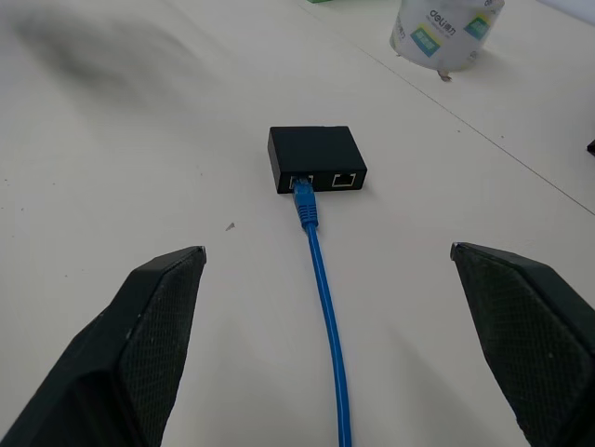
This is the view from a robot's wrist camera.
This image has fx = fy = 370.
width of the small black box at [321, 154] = 58 mm
